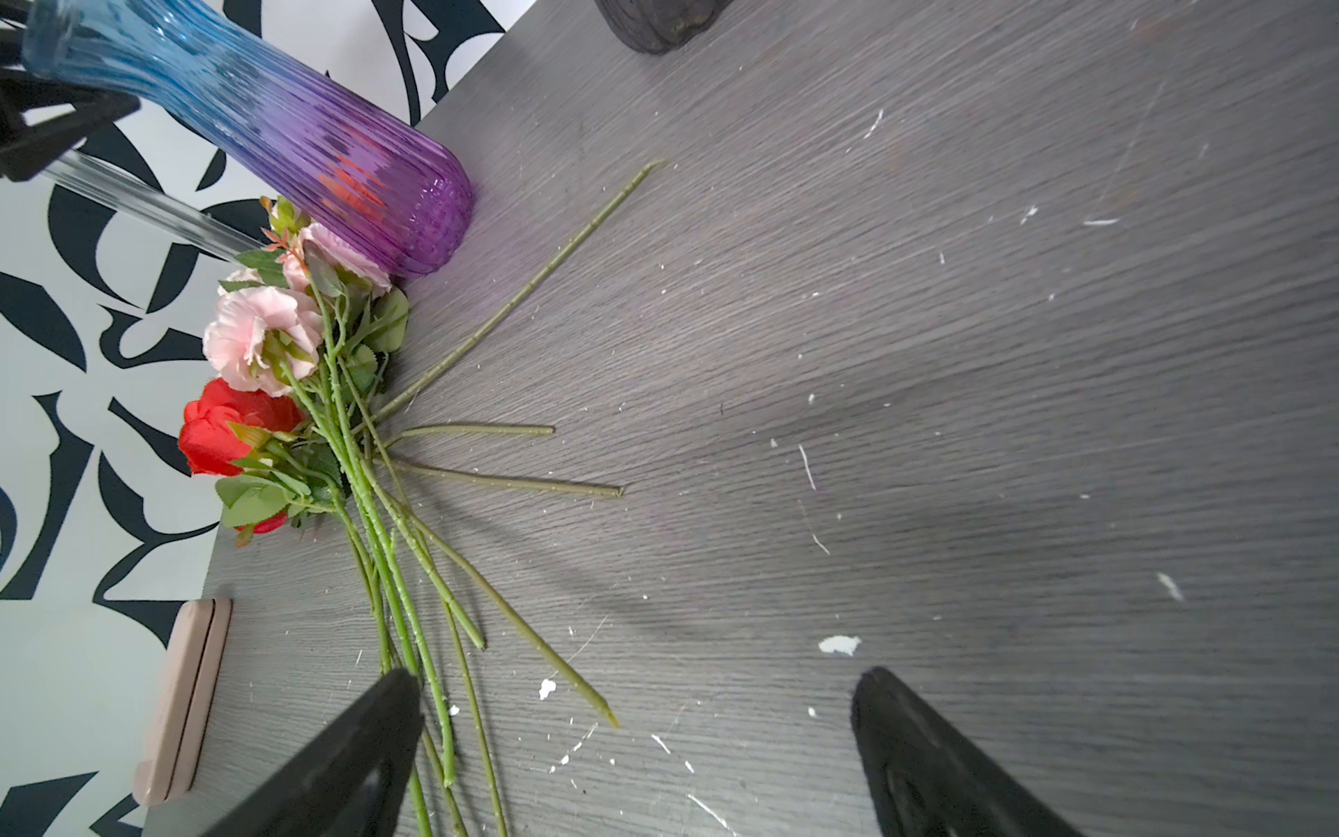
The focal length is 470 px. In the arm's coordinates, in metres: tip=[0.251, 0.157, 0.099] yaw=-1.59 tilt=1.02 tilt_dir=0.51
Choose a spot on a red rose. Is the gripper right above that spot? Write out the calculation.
Red rose: at (211, 446)
Spot straight below the gripper: (802, 657)
Gap right in the picture: about -0.379 m
Gap up in the picture: about 0.121 m
Picture right, in the arm's axes = (cos(yaw), sin(yaw)) = (cos(-1.59), sin(-1.59)) = (-0.019, -1.000)
Picture up, in the arm's axes = (-sin(yaw), cos(yaw)) = (1.000, -0.019)
Move = gap right * picture right + gap up * picture up = -0.379 * (-0.019, -1.000) + 0.121 * (1.000, -0.019) = (0.128, 0.377) m
Target = tip + move = (0.251, 0.157) + (0.128, 0.377) = (0.379, 0.534) m
Length of the move = sqrt(0.128^2 + 0.377^2) = 0.398 m
Lined up (within 0.02 m)? 0.398 >= 0.02, so no
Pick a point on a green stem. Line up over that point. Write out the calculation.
Green stem: at (448, 361)
Spot straight below the gripper: (802, 657)
Gap right in the picture: about -0.237 m
Gap up in the picture: about 0.176 m
Picture right, in the arm's axes = (cos(yaw), sin(yaw)) = (cos(-1.59), sin(-1.59)) = (-0.019, -1.000)
Picture up, in the arm's axes = (-sin(yaw), cos(yaw)) = (1.000, -0.019)
Move = gap right * picture right + gap up * picture up = -0.237 * (-0.019, -1.000) + 0.176 * (1.000, -0.019) = (0.181, 0.234) m
Target = tip + move = (0.251, 0.157) + (0.181, 0.234) = (0.432, 0.391) m
Length of the move = sqrt(0.181^2 + 0.234^2) = 0.296 m
Lined up before the move (within 0.02 m)? 0.296 >= 0.02, so no
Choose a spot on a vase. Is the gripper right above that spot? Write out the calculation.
Vase: at (341, 158)
Spot straight below the gripper: (802, 657)
Gap right in the picture: about -0.250 m
Gap up in the picture: about 0.291 m
Picture right, in the arm's axes = (cos(yaw), sin(yaw)) = (cos(-1.59), sin(-1.59)) = (-0.019, -1.000)
Picture up, in the arm's axes = (-sin(yaw), cos(yaw)) = (1.000, -0.019)
Move = gap right * picture right + gap up * picture up = -0.250 * (-0.019, -1.000) + 0.291 * (1.000, -0.019) = (0.296, 0.244) m
Target = tip + move = (0.251, 0.157) + (0.296, 0.244) = (0.547, 0.401) m
Length of the move = sqrt(0.296^2 + 0.244^2) = 0.384 m
Lined up (within 0.02 m)? 0.384 >= 0.02, so no
